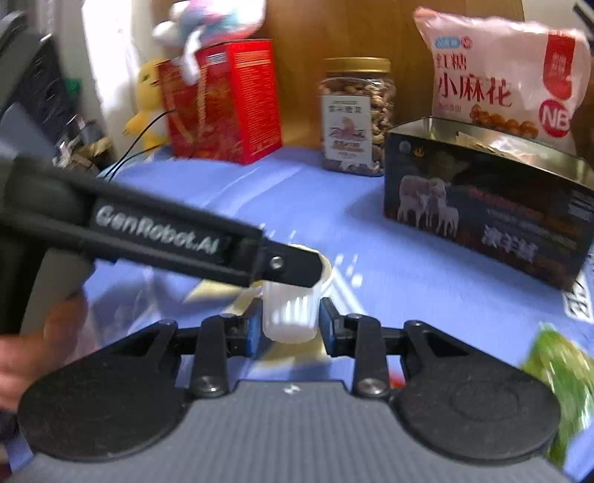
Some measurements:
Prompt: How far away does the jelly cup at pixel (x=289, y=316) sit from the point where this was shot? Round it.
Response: roughly 13 cm

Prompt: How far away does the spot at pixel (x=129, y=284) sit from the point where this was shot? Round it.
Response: roughly 20 cm

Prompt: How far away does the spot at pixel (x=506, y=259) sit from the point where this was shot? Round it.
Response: roughly 17 cm

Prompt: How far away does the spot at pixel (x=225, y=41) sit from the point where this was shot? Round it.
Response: roughly 32 cm

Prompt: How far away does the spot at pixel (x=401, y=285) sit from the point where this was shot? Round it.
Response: roughly 18 cm

